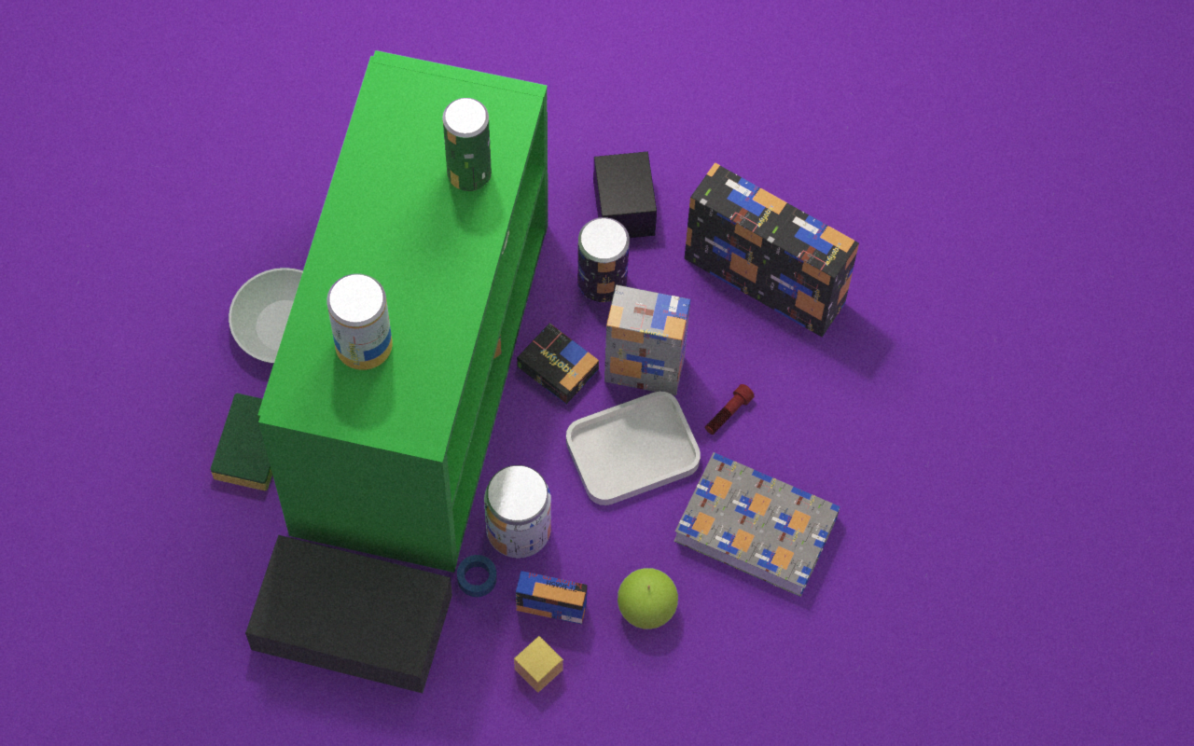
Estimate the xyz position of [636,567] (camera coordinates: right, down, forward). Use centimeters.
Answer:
(5.0, 24.6, 315.4)

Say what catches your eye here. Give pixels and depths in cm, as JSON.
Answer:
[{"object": "box", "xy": [645, 339], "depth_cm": 312.5}]

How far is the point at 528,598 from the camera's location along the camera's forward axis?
10.091 ft

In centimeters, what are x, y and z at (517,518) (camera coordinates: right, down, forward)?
(-9.7, 17.7, 304.9)

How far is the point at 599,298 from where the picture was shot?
3.299m

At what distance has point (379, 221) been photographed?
295.6 centimetres

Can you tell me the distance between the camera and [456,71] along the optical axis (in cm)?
304.5

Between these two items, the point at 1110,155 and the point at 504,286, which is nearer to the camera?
the point at 504,286

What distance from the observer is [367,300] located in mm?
2775

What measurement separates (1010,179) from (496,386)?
0.766m

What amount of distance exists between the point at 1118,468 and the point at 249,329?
1146mm

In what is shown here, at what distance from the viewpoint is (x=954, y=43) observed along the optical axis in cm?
349.2

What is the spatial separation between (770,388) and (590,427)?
244 mm

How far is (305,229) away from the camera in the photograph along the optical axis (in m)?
3.353

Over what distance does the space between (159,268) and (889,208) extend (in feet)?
3.231

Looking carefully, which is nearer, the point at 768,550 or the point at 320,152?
the point at 768,550

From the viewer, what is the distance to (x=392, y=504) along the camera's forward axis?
117.45 inches
